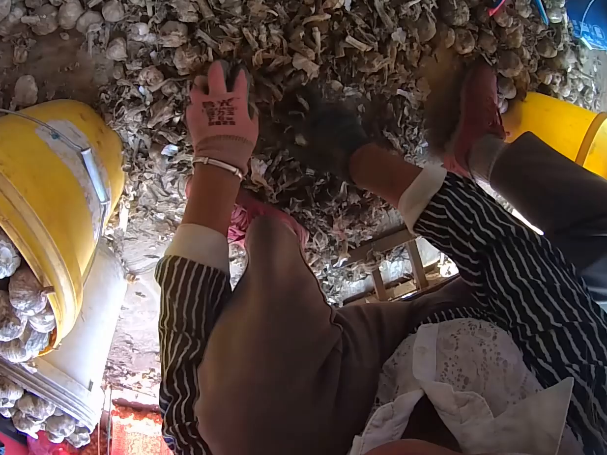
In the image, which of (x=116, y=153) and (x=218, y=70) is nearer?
(x=218, y=70)

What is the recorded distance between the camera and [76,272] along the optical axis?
0.776 ft

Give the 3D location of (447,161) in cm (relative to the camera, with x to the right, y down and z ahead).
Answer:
(29.7, -12.4, 55.0)

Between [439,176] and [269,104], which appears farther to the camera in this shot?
[269,104]

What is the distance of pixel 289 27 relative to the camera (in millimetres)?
386

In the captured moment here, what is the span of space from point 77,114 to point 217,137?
0.235 metres

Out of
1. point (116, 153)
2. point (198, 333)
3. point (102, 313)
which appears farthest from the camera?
point (102, 313)

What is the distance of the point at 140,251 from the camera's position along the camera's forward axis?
22.76 inches

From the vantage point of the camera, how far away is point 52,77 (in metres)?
0.332

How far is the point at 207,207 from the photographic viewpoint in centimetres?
34.9

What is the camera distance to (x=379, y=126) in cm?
51.1

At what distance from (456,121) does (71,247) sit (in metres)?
0.674

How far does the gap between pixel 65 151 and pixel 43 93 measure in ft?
0.746

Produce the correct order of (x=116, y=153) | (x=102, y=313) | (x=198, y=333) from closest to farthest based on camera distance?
(x=198, y=333)
(x=116, y=153)
(x=102, y=313)

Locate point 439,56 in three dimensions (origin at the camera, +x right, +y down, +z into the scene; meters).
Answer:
(0.271, -0.308, 0.460)

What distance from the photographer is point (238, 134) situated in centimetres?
35.8

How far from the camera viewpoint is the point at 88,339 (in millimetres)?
397

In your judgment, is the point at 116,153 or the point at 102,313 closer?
the point at 116,153

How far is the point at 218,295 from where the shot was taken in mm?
350

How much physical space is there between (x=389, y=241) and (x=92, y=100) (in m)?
0.671

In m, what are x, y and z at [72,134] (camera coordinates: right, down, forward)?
(-0.295, -0.118, 0.291)

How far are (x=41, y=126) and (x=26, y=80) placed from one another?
0.648 ft

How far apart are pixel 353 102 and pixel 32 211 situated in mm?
490
